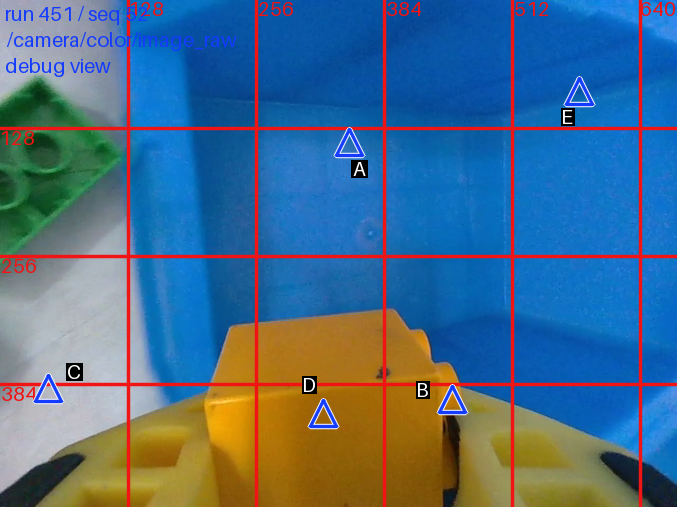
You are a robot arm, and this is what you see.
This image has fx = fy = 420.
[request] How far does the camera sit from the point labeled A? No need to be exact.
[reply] 202 mm.
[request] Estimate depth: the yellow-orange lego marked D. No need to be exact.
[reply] 67 mm.
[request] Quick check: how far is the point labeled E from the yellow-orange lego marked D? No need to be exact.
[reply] 219 mm.
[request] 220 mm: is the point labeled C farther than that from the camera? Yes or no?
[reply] No.
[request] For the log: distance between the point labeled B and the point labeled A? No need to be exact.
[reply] 153 mm.
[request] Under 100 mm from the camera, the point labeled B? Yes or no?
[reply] Yes.
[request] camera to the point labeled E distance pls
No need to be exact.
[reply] 209 mm.
